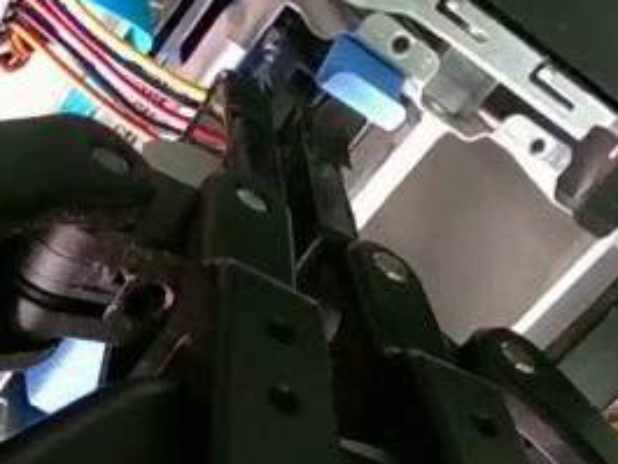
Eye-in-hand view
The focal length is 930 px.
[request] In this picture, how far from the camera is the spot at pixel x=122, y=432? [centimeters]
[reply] About 8.0 centimeters
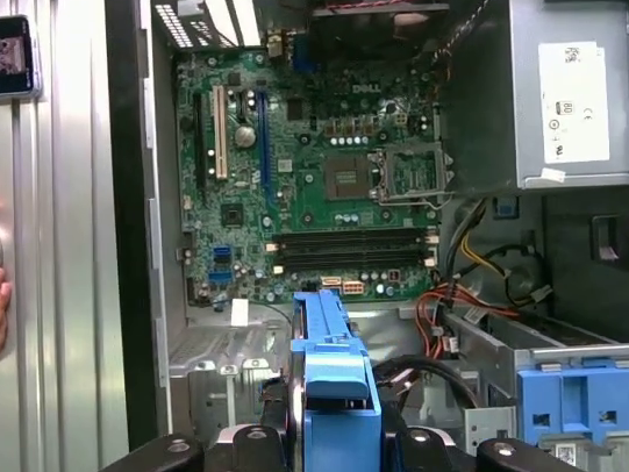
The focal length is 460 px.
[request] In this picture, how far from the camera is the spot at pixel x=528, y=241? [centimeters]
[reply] About 45.7 centimeters
